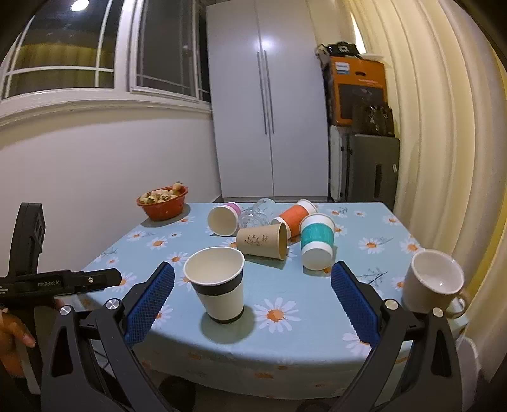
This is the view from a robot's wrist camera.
Tallying items from right to left across the image, does the paper cup seen at (214, 271) get tallied before the orange cup seen at (291, 218)?
[A] yes [B] no
-> B
With two side-by-side cameras at this spot, which would have the bigger pixel offset between views: the paper cup seen at (214, 271) or the orange cup seen at (291, 218)?
[A] the orange cup [B] the paper cup
-> B
In a camera coordinate system whose z axis points into the scene, would the orange cup seen at (291, 218) sit at a higher z than the paper cup seen at (214, 271)?
[A] no [B] yes
-> B
